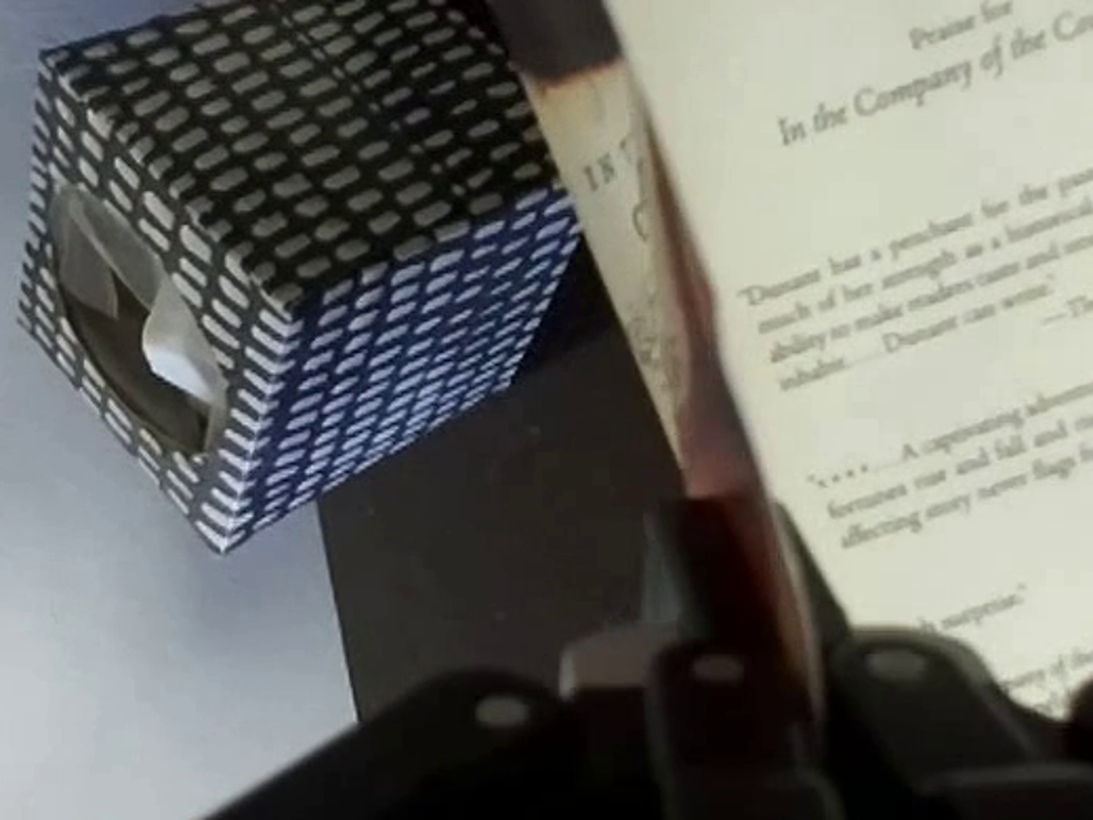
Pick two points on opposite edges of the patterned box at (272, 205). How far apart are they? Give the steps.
Real size ≈ 15.4 cm
Edge pixels: (163, 19), (411, 439)
Apparent size = √((411 − 163)² + (439 − 19)²) = 488 px
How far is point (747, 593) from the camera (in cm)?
14.3
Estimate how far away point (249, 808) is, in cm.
10.6
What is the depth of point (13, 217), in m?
0.812
